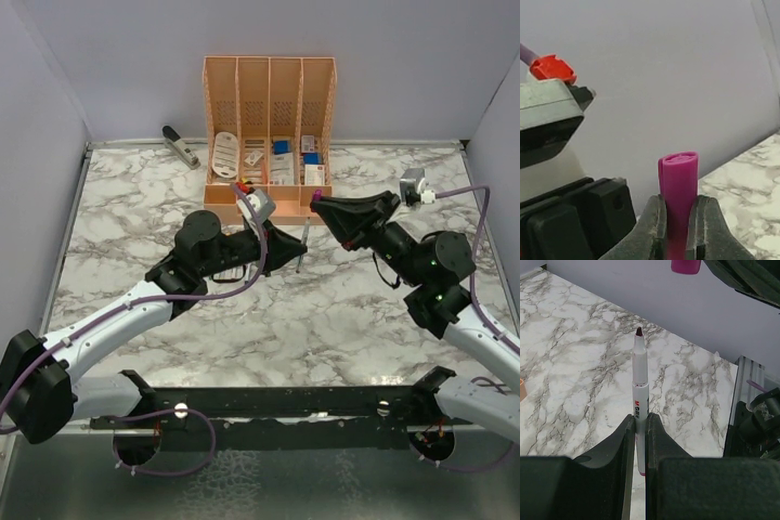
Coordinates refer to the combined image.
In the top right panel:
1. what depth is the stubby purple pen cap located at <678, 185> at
136 millimeters
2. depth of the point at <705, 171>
928 millimeters
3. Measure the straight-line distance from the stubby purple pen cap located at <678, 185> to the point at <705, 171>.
803 millimeters
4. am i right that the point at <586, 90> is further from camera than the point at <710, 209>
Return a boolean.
true
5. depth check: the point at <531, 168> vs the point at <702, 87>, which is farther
the point at <702, 87>
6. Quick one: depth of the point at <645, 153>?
859 millimeters
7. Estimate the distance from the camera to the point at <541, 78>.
229 millimeters
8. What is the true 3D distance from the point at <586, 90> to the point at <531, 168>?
47 millimeters
